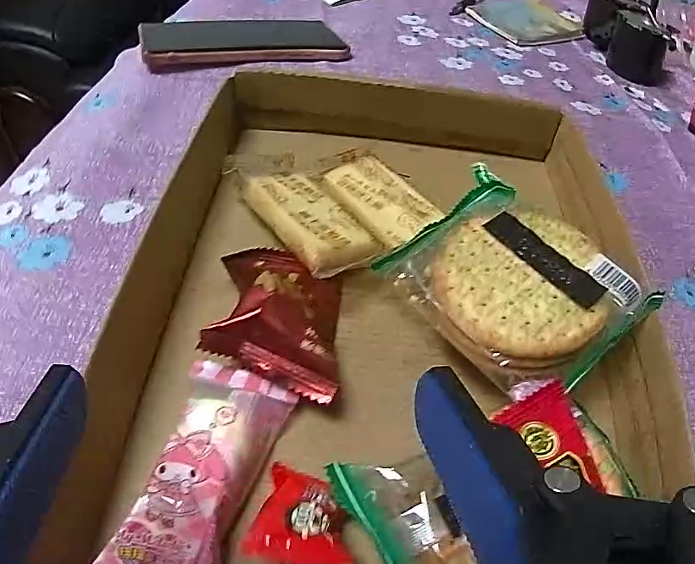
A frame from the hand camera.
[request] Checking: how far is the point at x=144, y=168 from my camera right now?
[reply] Looks like 26.8 centimetres.
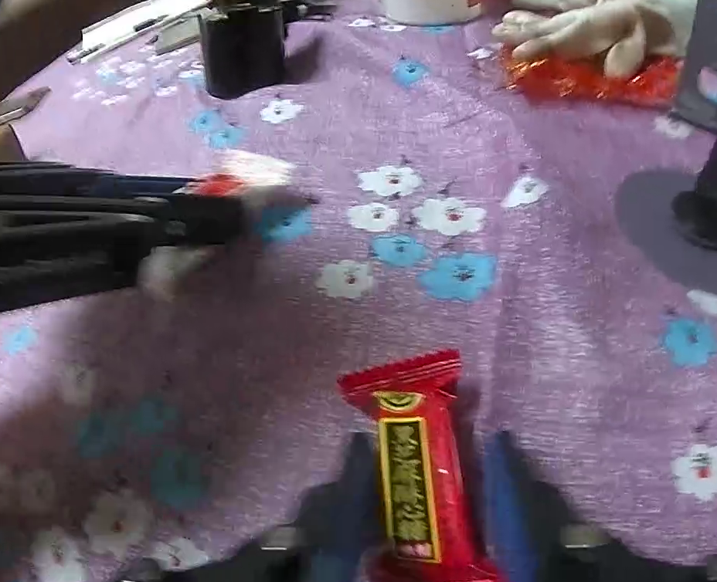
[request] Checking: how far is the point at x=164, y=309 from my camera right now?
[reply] Looks like 18.0 centimetres.
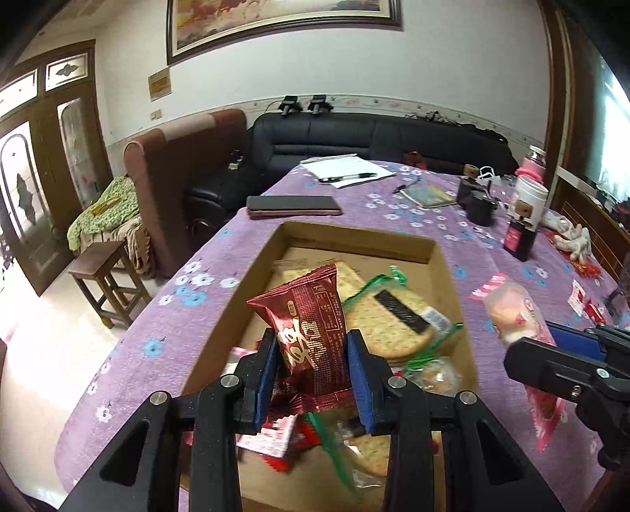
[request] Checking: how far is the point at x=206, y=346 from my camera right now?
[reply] Looks like 17.0 centimetres.
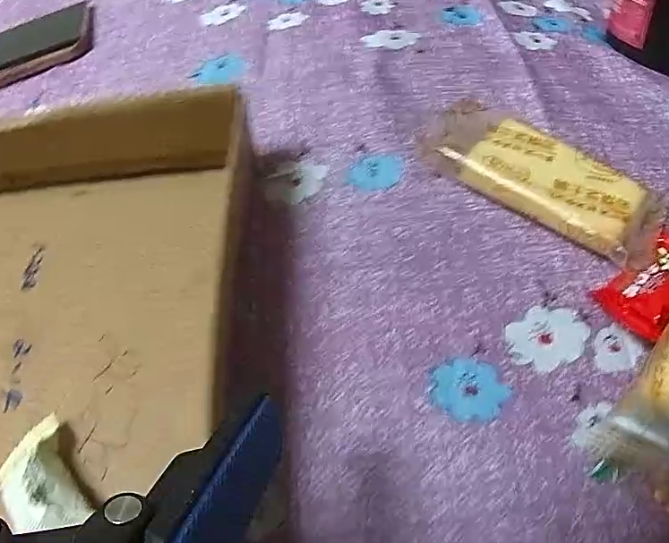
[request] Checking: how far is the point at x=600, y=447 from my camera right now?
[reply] Looks like 12.9 centimetres.
